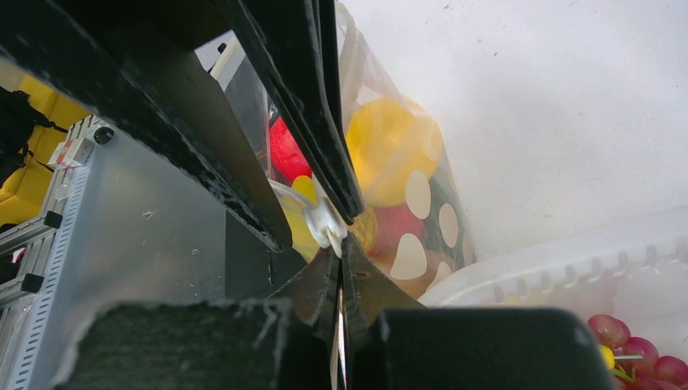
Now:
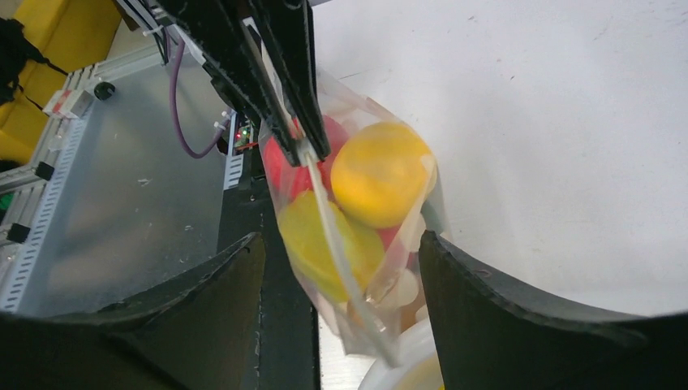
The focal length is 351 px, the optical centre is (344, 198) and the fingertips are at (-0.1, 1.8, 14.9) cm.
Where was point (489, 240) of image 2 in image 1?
[497, 214]
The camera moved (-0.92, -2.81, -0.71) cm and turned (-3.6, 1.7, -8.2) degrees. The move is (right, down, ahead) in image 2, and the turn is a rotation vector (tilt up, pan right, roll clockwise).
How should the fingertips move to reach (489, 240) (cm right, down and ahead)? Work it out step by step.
Same point in image 1: (497, 214)
Lens distortion: small
Corrected for the turn = (497, 214) rotated by (3.6, -1.7, 8.2) degrees = (482, 213)
Parallax in y = 213 − 240 = -27 px
Pixels from centre = 213 − 198 = 15 px
Depth = (focal length × move down − pixels from centre × move ahead) / parallax = (351 × (-2.81) − 15 × (-0.71)) / (-27) = (-986.31 − (-10.65)) / (-27) = -975.66 / (-27) = 36.1 cm
Right of the camera = (x − centre x) × depth / focal length = (489 − 344) × 36.1 / 351 = 14.9 cm
Down from the camera = (y − centre y) × depth / focal length = (240 − 198) × 36.1 / 351 = 4.3 cm
From the fingertips = (right, down, depth) − fingertips = (14.9, 4.3, 36.1) − (-0.1, 1.8, 14.9) = (15.0, 2.5, 21.2) cm
Between the fingers? no
